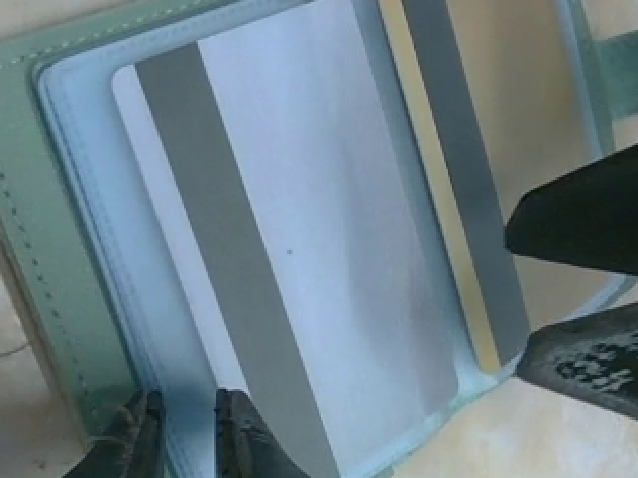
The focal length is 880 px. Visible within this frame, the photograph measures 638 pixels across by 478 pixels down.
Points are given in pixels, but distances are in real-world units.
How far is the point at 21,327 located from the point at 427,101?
98 millimetres

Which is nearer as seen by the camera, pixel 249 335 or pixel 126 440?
pixel 126 440

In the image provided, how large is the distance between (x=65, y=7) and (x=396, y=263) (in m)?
0.08

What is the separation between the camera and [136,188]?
147 millimetres

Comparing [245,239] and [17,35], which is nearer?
[17,35]

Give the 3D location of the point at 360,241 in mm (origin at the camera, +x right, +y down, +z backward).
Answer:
(8, 1, -177)

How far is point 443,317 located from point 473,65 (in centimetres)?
5.5

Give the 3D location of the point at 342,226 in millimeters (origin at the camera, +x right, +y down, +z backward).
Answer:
(4, -2, -174)

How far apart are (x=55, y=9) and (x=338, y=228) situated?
67mm

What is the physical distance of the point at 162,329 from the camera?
0.487 ft

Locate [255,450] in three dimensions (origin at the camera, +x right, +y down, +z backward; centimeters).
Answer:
(-0.8, 2.7, -11.2)

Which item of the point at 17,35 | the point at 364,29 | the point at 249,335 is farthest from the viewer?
the point at 364,29

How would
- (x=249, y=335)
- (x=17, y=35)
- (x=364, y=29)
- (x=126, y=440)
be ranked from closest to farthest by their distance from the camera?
(x=126, y=440), (x=17, y=35), (x=249, y=335), (x=364, y=29)

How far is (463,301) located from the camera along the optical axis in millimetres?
195

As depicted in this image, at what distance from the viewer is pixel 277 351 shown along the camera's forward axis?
16.3 centimetres

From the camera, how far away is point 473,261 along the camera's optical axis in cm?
19.7

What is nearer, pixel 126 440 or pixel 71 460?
pixel 126 440

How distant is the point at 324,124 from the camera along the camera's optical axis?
0.565 ft

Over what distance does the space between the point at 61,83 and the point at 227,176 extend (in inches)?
1.35

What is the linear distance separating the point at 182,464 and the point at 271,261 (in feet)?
0.13

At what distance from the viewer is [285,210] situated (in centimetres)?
16.5

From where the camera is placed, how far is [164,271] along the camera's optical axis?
0.15 meters

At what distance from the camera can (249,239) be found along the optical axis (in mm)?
160
